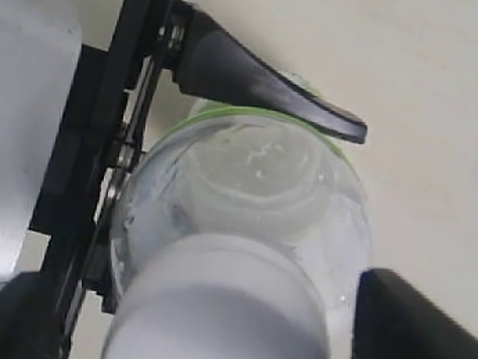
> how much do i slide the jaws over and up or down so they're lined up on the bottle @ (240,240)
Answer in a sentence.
Move 6 mm right and 9 mm up to align with the bottle @ (240,240).
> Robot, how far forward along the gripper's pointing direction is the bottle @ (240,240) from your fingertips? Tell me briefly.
12 mm from the fingertips.
